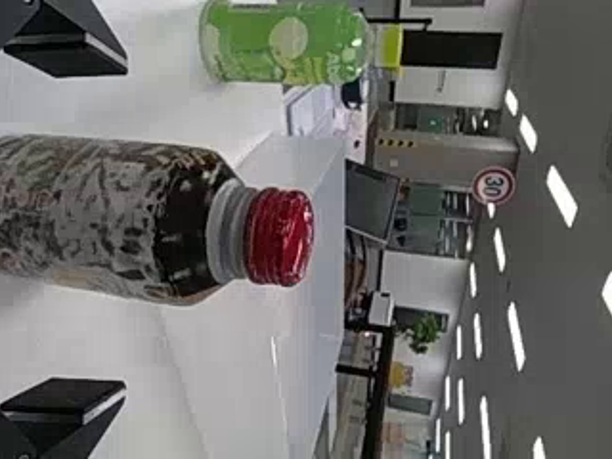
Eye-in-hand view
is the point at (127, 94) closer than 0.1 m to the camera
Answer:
Nope
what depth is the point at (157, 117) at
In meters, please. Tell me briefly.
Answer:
Around 0.28 m.
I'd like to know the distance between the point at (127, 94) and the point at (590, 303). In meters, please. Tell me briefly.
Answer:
Looks like 4.50 m.
